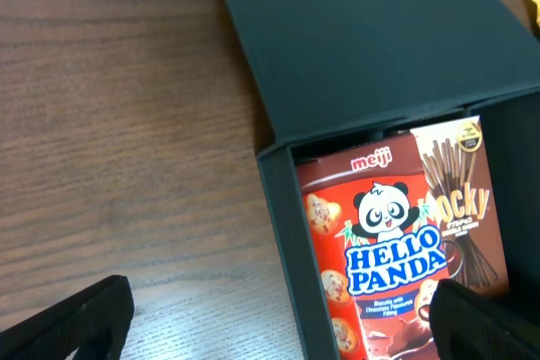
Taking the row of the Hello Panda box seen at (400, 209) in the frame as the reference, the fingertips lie below it.
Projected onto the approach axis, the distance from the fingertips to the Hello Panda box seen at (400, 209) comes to 8 centimetres.
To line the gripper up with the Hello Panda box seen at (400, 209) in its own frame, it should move 7 centimetres to the right and 2 centimetres down.
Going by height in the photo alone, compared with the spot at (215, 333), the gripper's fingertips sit higher.
